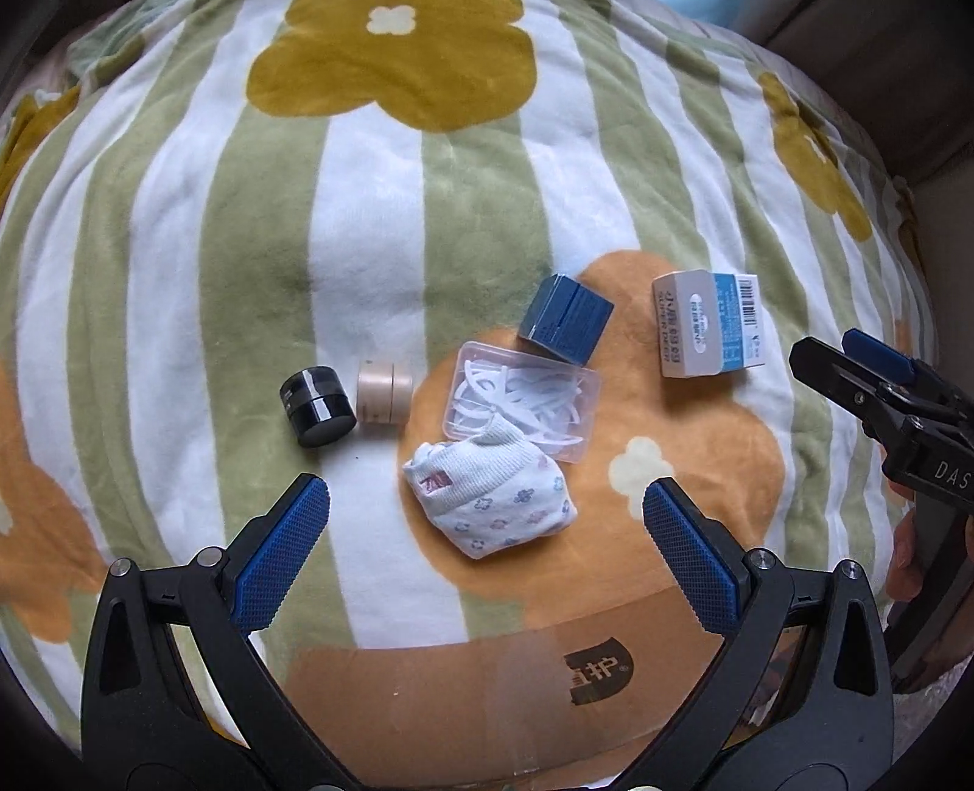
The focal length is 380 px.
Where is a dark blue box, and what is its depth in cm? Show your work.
Location: (565, 322)
Opposite edges: (548, 353), (583, 285)
Size in the image = √((583 - 548)² + (353 - 285)²) = 76 px
Real size ≈ 4.0 cm
Depth = focal length × real size / size in the image = 380 × 4.0 / 76 = 20.0 cm
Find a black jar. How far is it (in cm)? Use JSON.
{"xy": [317, 406], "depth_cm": 17.6}
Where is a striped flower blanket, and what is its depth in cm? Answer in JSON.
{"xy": [364, 243], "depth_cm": 19.6}
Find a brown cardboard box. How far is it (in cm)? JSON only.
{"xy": [518, 676], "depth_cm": 14.4}
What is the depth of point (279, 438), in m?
0.192
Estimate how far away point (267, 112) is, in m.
0.191
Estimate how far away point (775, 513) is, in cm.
22.1
